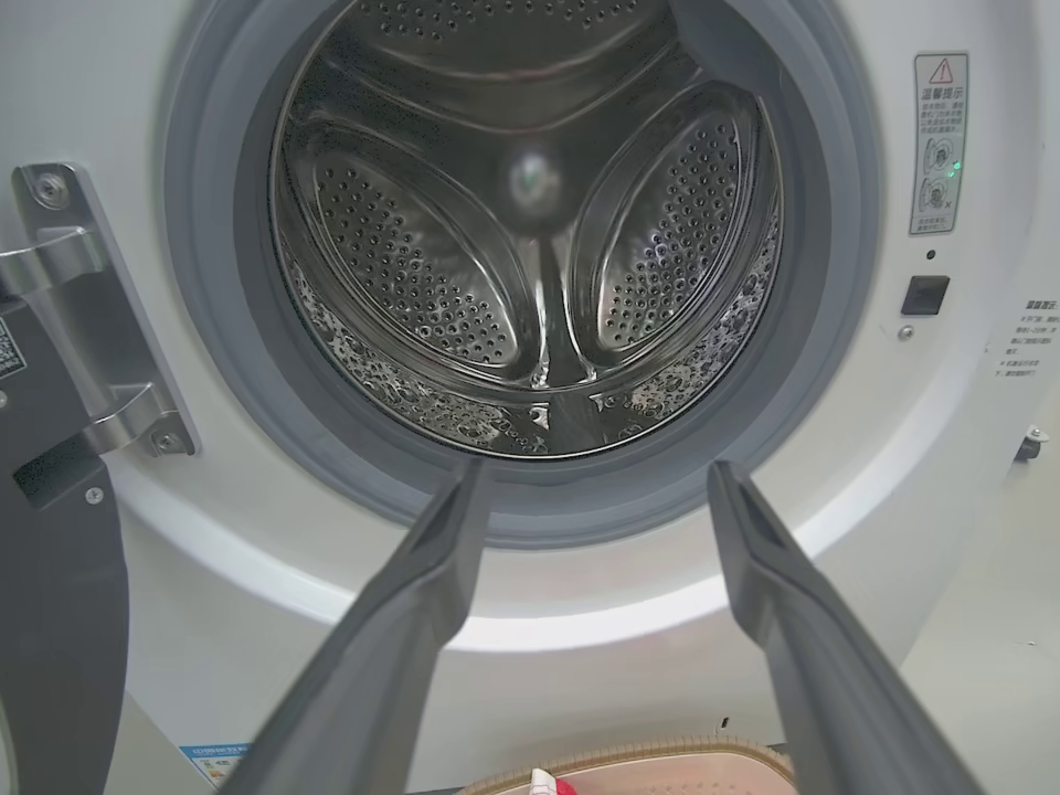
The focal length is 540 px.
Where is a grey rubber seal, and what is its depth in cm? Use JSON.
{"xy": [595, 498], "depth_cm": 33.3}
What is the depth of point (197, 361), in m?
0.243
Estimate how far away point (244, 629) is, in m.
0.308
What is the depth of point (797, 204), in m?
0.264
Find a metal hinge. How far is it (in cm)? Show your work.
Location: (65, 274)
Edges: (19, 168), (133, 442)
Apparent size = √((133 - 19)² + (442 - 168)²) = 297 px
True size ≈ 11.5 cm
Distance = focal length · true size / apparent size = 540 · 11.5 / 297 = 20.9 cm
